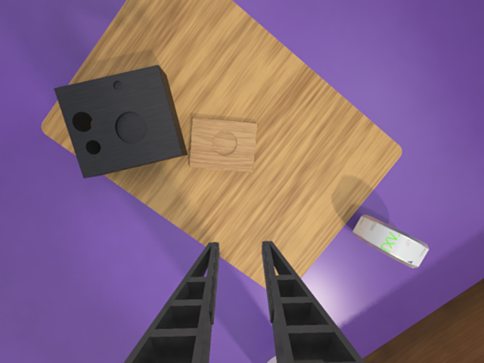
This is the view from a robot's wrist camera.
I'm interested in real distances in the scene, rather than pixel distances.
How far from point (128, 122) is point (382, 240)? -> Around 35.3 cm.
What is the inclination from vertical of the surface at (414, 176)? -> Around 90°.
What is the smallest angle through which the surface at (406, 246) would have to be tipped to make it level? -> Around 12°.
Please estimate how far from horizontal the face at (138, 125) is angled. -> Around 0°.
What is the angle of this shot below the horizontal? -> Around 83°.
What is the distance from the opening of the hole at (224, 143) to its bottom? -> Around 0.4 cm.
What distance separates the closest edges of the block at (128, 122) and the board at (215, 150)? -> Around 0.5 cm.
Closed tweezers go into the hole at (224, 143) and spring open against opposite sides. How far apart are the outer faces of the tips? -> Around 3.5 cm.
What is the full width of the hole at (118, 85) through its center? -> Around 1.2 cm.
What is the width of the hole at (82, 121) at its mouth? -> Around 2.5 cm.
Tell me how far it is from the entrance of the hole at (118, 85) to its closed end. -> Around 0.4 cm.
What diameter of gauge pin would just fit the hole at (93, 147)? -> Around 1.8 cm.
